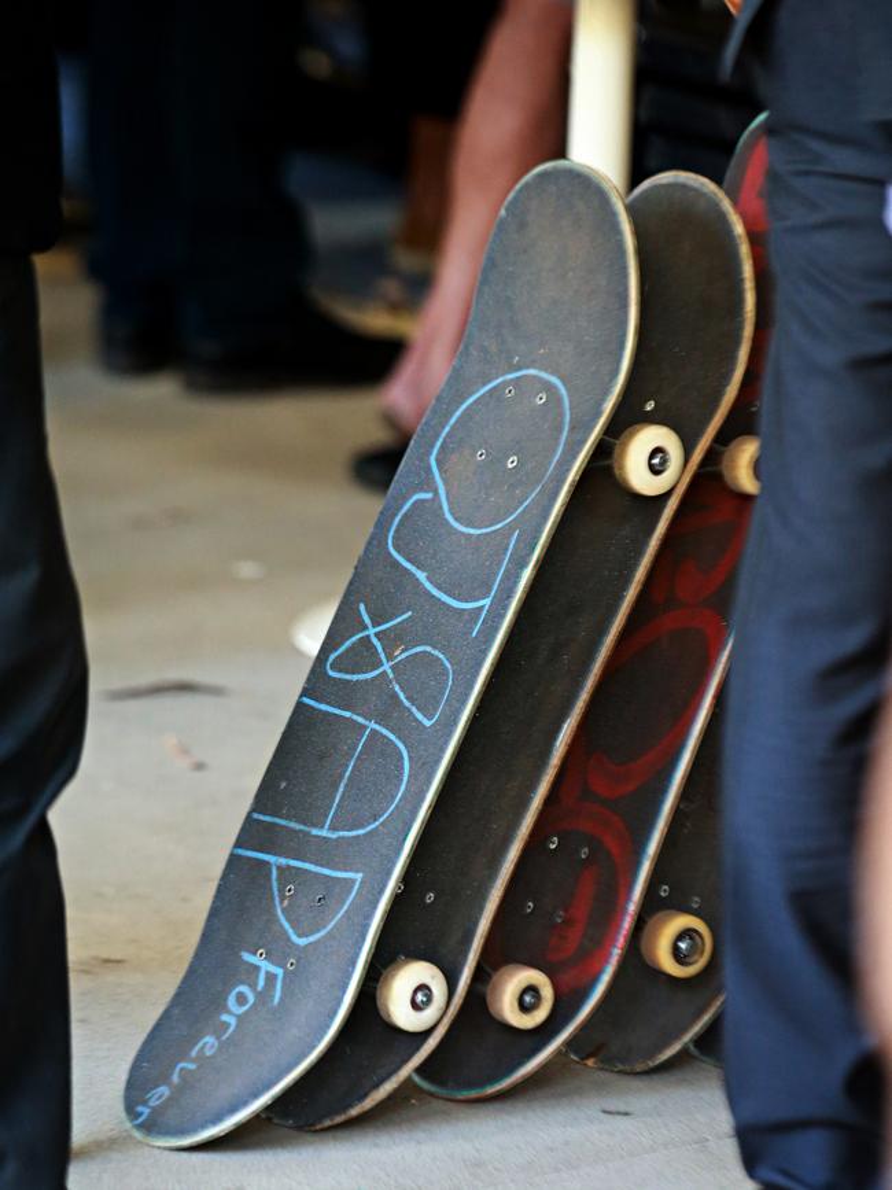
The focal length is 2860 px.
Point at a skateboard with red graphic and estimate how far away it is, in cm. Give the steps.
Location: (629, 803)
Edges: (512, 1085), (759, 124)
Apparent span = sqrt((759 - 512)^2 + (1085 - 124)^2) = 992 px
Real span: about 71.2 cm
Depth = focal length * real span / apparent span = 2860 * 71.2 / 992 = 205.3 cm
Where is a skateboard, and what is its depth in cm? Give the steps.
Location: (400, 663)
Edges: (187, 1144), (612, 190)
Apparent span = sqrt((612 - 187)^2 + (1144 - 190)^2) = 1044 px
Real span: about 72.9 cm
Depth = focal length * real span / apparent span = 2860 * 72.9 / 1044 = 199.7 cm
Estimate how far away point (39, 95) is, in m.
1.792
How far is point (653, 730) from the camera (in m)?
2.060
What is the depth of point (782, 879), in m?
1.785
